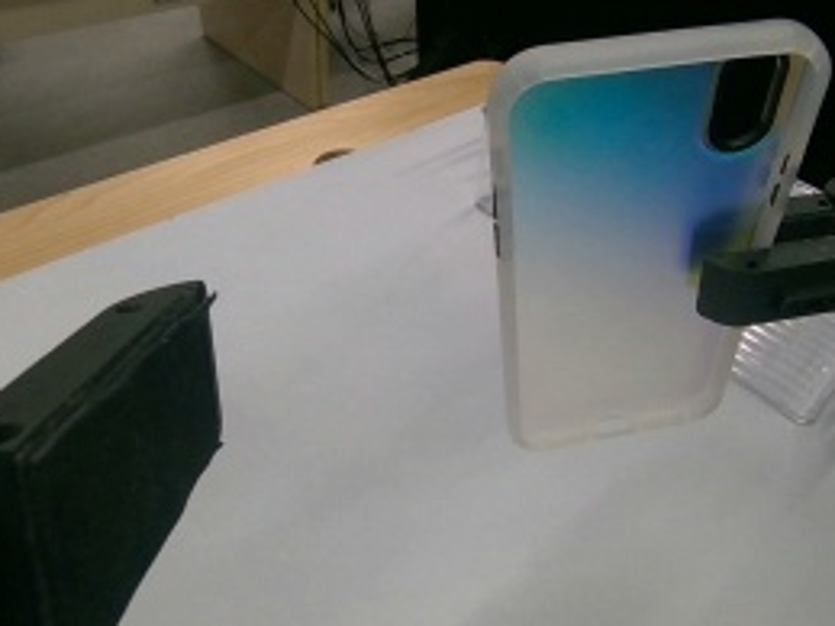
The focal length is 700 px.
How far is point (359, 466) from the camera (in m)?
0.323
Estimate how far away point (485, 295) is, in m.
0.421
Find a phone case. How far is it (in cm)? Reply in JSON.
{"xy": [639, 179], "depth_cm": 17.4}
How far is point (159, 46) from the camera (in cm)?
201.3
